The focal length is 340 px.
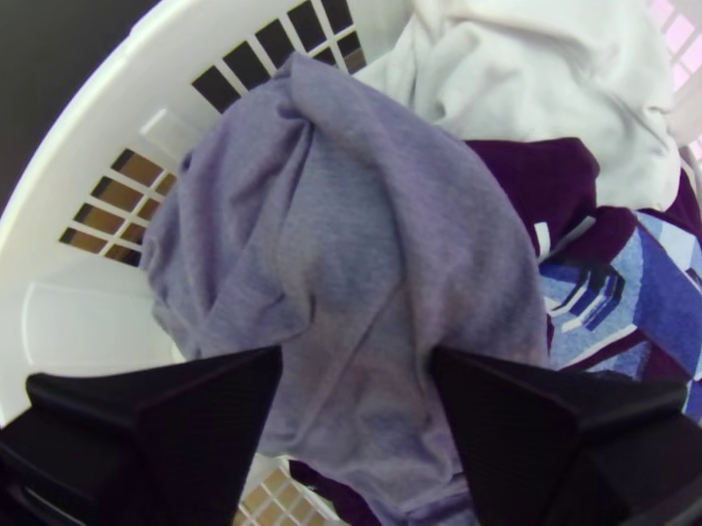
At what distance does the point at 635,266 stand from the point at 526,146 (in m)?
0.063

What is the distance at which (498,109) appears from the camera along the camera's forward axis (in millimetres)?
141

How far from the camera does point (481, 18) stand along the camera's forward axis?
131 mm

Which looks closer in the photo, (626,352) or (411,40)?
(626,352)

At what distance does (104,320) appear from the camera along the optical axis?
0.194 meters

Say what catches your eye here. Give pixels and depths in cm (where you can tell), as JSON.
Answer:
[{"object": "bunched grey-purple cloth", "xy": [349, 224], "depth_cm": 10.1}, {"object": "white cloth", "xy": [545, 69], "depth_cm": 13.5}, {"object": "laundry basket", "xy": [58, 321]}]

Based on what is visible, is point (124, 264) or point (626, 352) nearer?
point (626, 352)

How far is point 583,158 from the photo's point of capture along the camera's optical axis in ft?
0.355

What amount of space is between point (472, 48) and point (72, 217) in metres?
0.238

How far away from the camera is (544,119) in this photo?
0.137m

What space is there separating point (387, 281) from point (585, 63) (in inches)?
6.53

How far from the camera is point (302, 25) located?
151 millimetres

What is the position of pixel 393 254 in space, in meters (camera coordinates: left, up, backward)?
(-0.013, 0.002, -0.099)

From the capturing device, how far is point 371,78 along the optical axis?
185 mm

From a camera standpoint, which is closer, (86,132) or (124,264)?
(86,132)

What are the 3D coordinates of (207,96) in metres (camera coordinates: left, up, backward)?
(0.078, 0.090, -0.154)

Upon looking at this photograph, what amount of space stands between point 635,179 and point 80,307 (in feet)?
1.154

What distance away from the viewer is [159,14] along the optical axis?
0.344 feet
